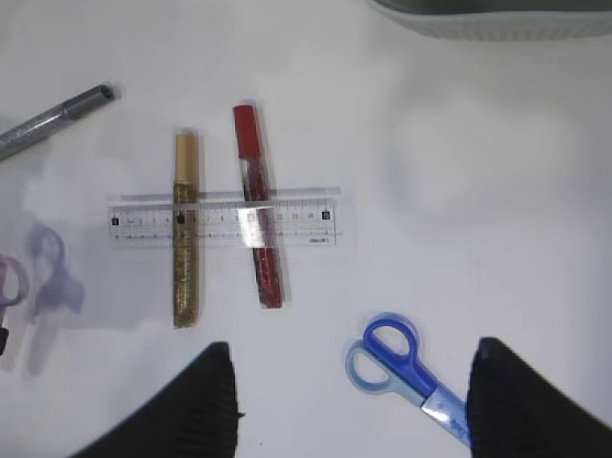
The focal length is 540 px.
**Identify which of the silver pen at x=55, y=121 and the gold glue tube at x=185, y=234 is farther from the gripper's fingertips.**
silver pen

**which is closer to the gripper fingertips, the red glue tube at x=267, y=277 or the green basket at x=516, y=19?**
green basket

